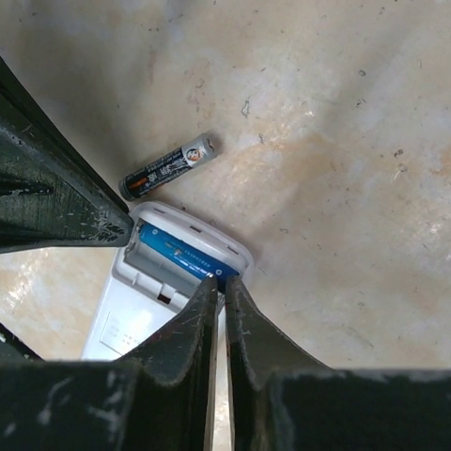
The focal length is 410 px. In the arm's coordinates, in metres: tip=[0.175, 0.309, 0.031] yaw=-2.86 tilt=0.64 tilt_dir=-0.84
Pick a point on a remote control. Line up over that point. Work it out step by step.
Remote control: at (117, 324)
Going straight down, the gripper lands at: (237, 265)
Gap right in the picture ≈ -0.047 m
Gap up in the picture ≈ -0.027 m
Picture right, in the arm's axes = (cos(yaw), sin(yaw)) = (cos(-2.86), sin(-2.86)) = (-0.961, -0.278)
Picture up, in the arm's axes = (-sin(yaw), cos(yaw)) = (0.278, -0.961)
Move = gap right · picture right + gap up · picture up = -0.047 · (-0.961, -0.278) + (-0.027) · (0.278, -0.961) = (0.038, 0.039) m
Goal = tip + move = (0.175, 0.309) + (0.038, 0.039) = (0.213, 0.348) m
Distance to move = √(0.038² + 0.039²) = 0.054 m
Lined up before moving (within 0.02 m)? 0.054 ≥ 0.02, so no
